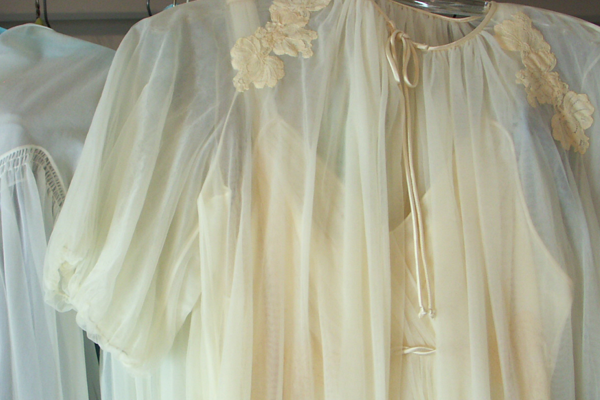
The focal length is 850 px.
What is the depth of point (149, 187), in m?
0.865
